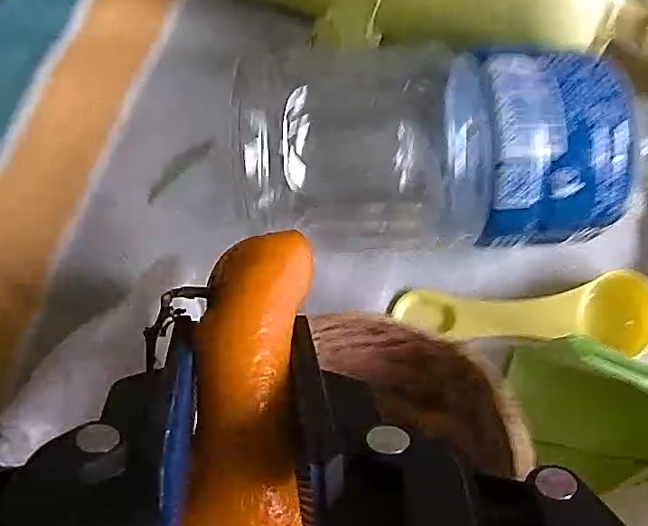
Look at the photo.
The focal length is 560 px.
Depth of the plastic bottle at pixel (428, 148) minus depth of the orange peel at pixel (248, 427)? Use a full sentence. Taking the orange peel at pixel (248, 427) as the reference, the plastic bottle at pixel (428, 148) is farther away by 3.9 cm.
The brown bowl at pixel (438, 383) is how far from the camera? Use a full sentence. The camera is separated from the brown bowl at pixel (438, 383) by 15.6 cm.
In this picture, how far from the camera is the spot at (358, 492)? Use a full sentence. From the viewpoint of this photo, the spot at (358, 492) is 7.8 cm away.
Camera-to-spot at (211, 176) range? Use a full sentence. By my estimate, the spot at (211, 176) is 20.5 cm from the camera.
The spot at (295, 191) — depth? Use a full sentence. From the viewpoint of this photo, the spot at (295, 191) is 14.7 cm away.
